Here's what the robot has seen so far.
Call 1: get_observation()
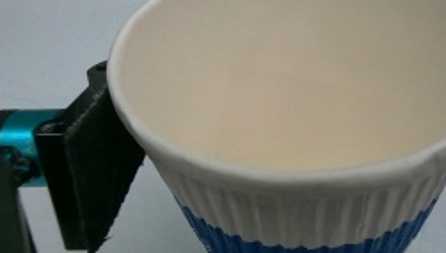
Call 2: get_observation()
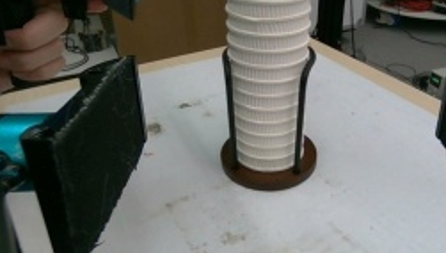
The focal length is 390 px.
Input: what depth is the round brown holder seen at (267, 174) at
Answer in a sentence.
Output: The camera sees the round brown holder seen at (267, 174) at a depth of 39.7 centimetres.
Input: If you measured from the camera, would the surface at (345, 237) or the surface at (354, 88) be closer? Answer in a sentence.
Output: Comparing how far the surface at (345, 237) and the surface at (354, 88) are from the camera, the nearer is the surface at (345, 237).
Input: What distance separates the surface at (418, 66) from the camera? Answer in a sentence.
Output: The picture puts the surface at (418, 66) at a depth of 214.7 centimetres.
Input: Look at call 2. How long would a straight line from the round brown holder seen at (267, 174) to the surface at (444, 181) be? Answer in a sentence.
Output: The actual distance between the round brown holder seen at (267, 174) and the surface at (444, 181) is close to 18.7 centimetres.
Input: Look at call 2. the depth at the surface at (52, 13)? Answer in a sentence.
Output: The estimated depth of the surface at (52, 13) from the camera is 29.6 centimetres.
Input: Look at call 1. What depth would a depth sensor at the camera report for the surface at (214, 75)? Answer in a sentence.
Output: Seen from the camera, the surface at (214, 75) lies at a depth of 9.8 centimetres.
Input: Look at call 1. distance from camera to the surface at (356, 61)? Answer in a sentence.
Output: The distance from the camera to the surface at (356, 61) is 10.0 centimetres.
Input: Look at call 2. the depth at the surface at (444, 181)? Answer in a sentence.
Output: The range from the camera to the surface at (444, 181) is 38.8 centimetres.
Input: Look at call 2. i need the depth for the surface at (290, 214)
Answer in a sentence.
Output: The z-distance from the camera to the surface at (290, 214) is 36.5 centimetres.
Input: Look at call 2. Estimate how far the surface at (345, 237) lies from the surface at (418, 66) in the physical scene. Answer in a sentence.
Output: The segment joining the surface at (418, 66) and the surface at (345, 237) has a length of 213.6 centimetres.
